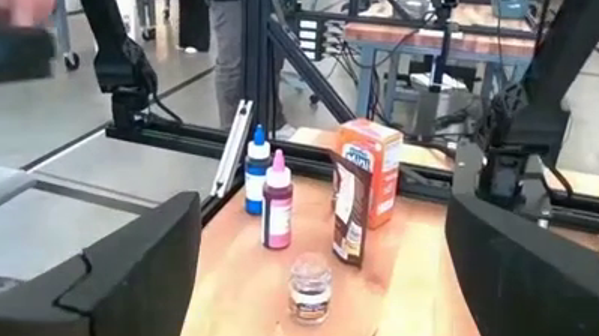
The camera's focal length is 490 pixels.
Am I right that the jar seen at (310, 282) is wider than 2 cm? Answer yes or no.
yes

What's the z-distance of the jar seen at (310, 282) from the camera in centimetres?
approximately 44.9 cm

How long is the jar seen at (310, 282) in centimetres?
approximately 6.5 cm

